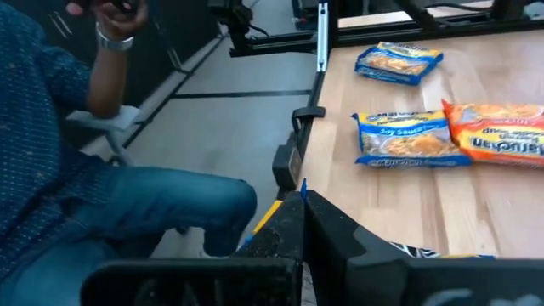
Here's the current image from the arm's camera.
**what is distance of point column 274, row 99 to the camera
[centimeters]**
Its depth is about 215.4 cm.

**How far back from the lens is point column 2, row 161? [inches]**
It's roughly 22.0 in from the lens.

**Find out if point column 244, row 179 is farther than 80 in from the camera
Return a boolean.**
False

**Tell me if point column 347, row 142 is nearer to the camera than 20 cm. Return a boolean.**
False

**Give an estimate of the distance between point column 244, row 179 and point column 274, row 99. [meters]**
They're about 0.820 m apart.

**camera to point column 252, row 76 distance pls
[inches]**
Maybe 99.3 in.

